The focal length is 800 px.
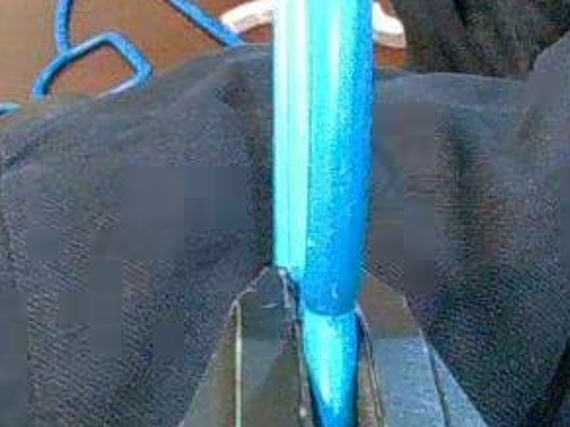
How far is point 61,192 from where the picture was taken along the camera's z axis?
0.168 metres

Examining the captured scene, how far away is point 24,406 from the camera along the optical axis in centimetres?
13.7

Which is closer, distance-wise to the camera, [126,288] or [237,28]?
[126,288]

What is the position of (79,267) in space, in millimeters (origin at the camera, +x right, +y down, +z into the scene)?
(-41, 10, 154)

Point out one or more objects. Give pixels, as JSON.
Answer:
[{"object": "hanger", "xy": [322, 22]}]

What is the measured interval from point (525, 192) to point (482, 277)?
2.1 centimetres

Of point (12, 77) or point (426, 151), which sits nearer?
point (426, 151)

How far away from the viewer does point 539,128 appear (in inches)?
6.92

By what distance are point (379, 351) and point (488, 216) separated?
83 mm

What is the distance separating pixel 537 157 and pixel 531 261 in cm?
2.6

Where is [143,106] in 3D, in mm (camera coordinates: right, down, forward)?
(-35, -27, 194)

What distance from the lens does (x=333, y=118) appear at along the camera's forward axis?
0.079 meters

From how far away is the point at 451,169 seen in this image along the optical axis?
17.2cm

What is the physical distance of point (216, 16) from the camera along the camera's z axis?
17.64 inches

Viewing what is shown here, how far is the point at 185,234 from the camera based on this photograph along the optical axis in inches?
6.25

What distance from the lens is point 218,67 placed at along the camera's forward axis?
0.660 feet

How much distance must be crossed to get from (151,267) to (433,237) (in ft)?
0.188
